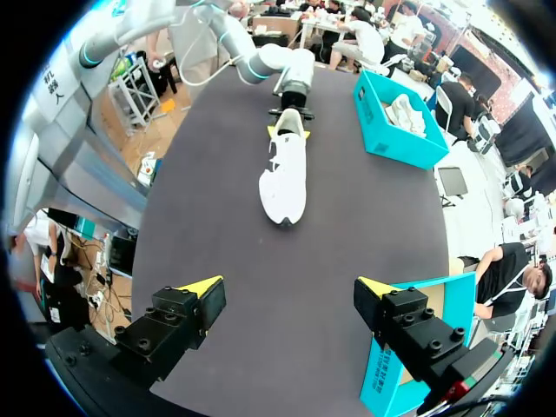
1. Tell me how far it is between the spot at pixel column 277, row 329 and the spot at pixel column 321, row 131. Give it in centimetres.
Approximately 57.3 centimeters
2. The spot at pixel column 407, row 140 is less than 30 centimeters from camera, true? Write 1 for yes and 0 for no.
0
3. If I'm looking through this camera, how far away is the spot at pixel column 157, row 109, in centimetres?
Approximately 149.4 centimeters
4. the camera and the spot at pixel column 176, row 208 more than 27 centimeters apart? Write 1 for yes and 0 for no.
1
